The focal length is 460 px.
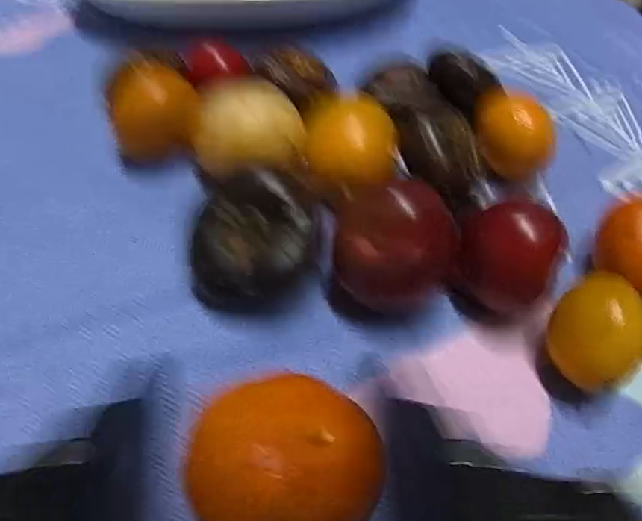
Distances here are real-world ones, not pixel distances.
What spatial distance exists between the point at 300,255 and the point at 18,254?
0.363 ft

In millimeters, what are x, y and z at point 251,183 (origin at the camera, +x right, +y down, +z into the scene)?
(-21, -23, 136)

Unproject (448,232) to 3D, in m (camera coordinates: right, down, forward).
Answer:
(0.039, -0.008, 0.136)

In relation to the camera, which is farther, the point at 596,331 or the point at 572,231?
the point at 572,231

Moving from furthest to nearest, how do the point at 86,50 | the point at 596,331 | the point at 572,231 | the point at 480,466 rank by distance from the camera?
1. the point at 86,50
2. the point at 572,231
3. the point at 596,331
4. the point at 480,466

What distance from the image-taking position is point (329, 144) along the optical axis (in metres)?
0.16

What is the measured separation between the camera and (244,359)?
0.441ft

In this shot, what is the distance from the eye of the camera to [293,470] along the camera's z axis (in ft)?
0.27

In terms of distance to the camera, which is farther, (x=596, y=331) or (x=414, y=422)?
(x=596, y=331)

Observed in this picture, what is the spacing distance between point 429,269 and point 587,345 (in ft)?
0.18

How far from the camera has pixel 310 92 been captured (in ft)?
0.61

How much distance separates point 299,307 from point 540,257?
0.08 metres

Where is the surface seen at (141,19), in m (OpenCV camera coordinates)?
(-0.099, -0.139, 0.222)

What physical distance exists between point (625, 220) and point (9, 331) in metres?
0.22

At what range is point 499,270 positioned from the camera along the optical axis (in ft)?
0.44

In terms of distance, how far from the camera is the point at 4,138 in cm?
18.5

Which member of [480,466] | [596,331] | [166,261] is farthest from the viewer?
[166,261]

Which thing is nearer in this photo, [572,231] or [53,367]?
[53,367]

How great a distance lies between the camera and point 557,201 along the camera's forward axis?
18.5cm

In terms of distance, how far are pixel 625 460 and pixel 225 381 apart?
13.5 cm

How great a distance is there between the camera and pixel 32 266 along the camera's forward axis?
14.6 centimetres

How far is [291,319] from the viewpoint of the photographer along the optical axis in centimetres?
14.4

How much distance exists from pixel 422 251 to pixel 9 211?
0.16 m
